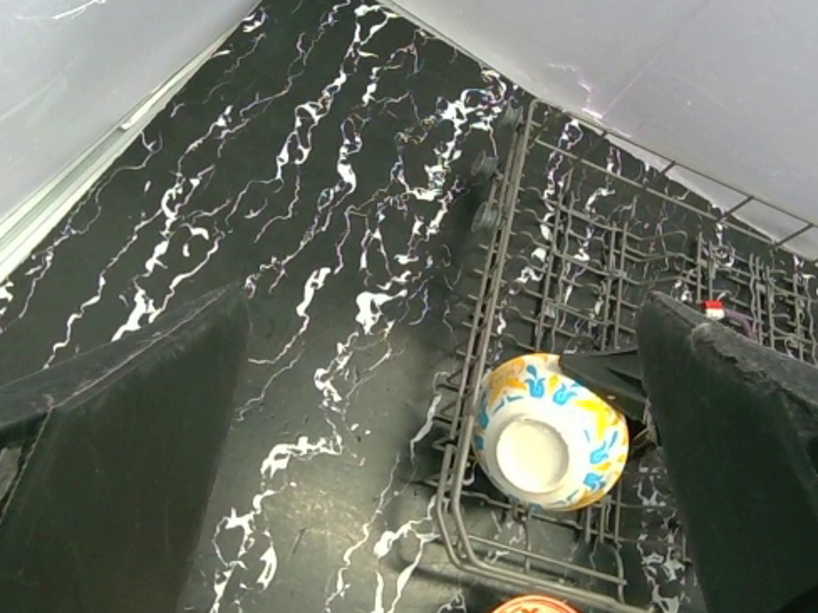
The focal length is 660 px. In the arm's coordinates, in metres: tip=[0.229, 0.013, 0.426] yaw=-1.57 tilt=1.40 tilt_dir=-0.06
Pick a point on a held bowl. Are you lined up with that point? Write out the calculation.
Held bowl: pixel (553, 432)
Where the gripper would land if lowered straight down: (245, 503)
Error right in the picture ≈ 0.193 m
Error up in the picture ≈ 0.044 m
Picture right, in the arm's axes = (cos(yaw), sin(yaw)) = (cos(-1.57), sin(-1.57)) = (0.001, -1.000)
Picture up, in the arm's axes = (-sin(yaw), cos(yaw)) = (1.000, 0.001)
Move = error right * picture right + error up * picture up = 0.193 * (0.001, -1.000) + 0.044 * (1.000, 0.001) = (0.044, -0.193) m
Goal = tip + move = (0.229, 0.013) + (0.044, -0.193) = (0.273, -0.180) m
Length of the move = sqrt(0.044^2 + (-0.193)^2) = 0.198 m
Lined up (within 0.02 m)? 0.198 >= 0.02, so no
